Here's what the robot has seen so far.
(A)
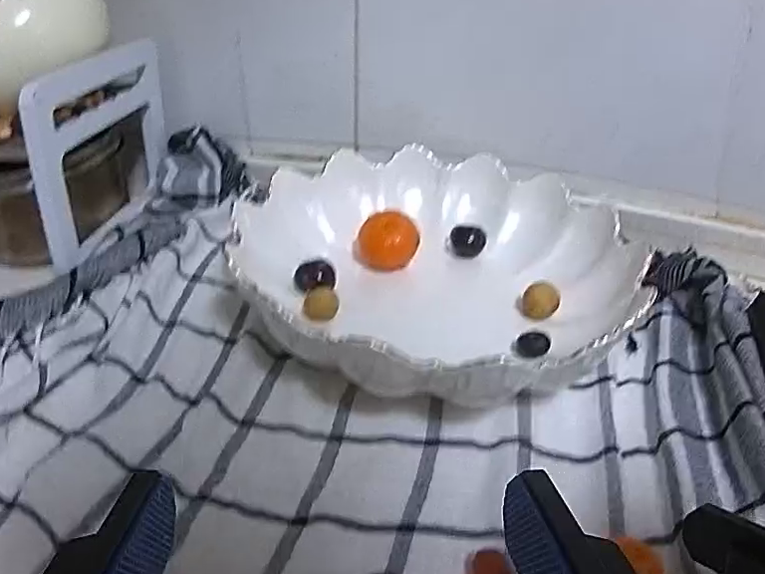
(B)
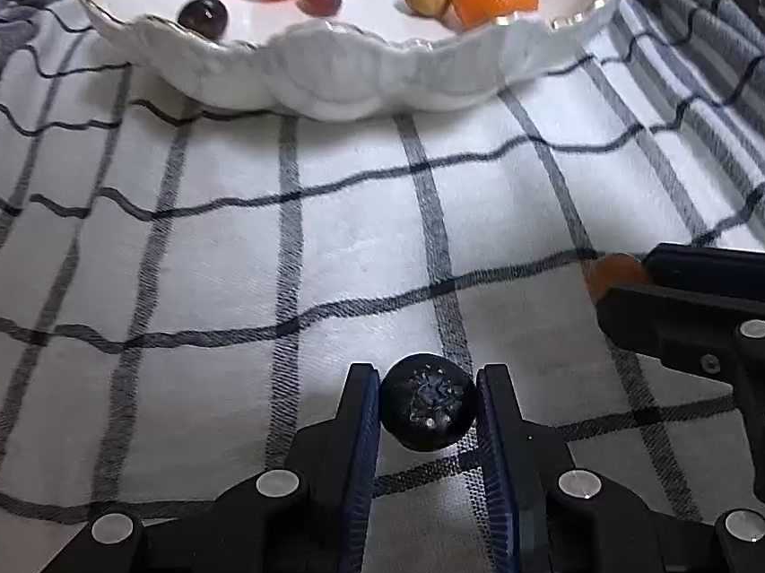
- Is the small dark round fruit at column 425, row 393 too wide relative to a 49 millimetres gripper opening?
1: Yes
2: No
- 2
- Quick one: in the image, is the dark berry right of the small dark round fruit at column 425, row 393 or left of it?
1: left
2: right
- 1
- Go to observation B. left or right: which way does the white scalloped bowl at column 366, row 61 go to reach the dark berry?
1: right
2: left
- 2
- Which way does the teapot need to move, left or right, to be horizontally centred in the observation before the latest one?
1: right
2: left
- 1
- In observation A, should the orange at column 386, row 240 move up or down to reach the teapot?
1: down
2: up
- 2
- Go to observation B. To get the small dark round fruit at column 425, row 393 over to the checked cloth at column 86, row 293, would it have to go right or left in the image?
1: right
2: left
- 2
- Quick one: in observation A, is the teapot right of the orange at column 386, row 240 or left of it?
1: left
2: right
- 1
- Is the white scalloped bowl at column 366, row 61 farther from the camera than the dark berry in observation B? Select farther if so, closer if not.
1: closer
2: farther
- 1
